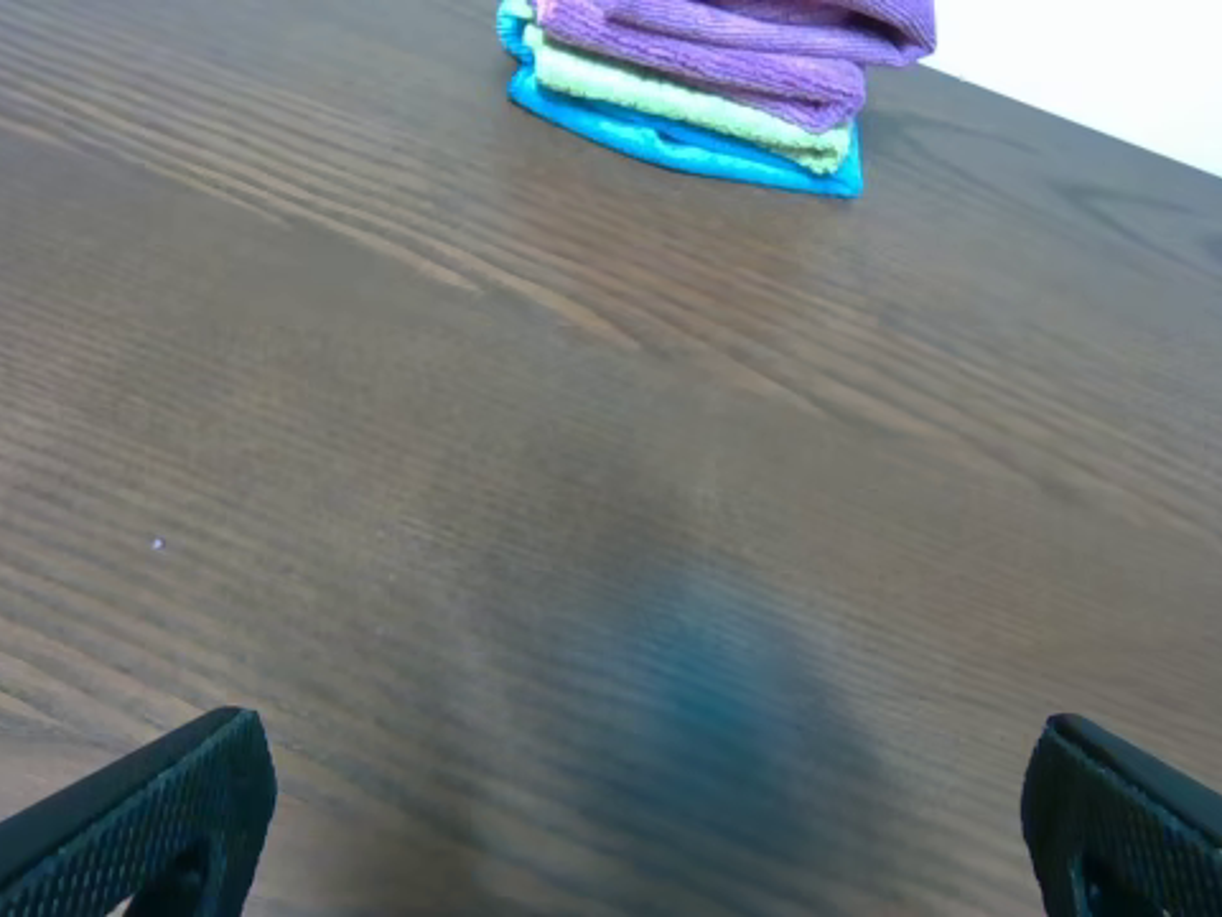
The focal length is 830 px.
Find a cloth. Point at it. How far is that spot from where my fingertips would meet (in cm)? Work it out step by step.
Where the fingertips would meet: at (631, 752), depth ≈ 9.5 cm
Cloth: at (591, 77), depth ≈ 36.0 cm
Forward = object depth - fingertip depth = 36.0 - 9.5 = 26.5 cm
Right of the fingertips ≈ -2.0 cm
Down from the fingertips ≈ -20.0 cm
Distance = √(forward² + right² + down²) = √(26.5² + (-2.0)² + (-20.0)²) = 33.3 cm
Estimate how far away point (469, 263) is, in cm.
31.2
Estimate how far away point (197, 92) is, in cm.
33.4
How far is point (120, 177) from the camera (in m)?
0.295
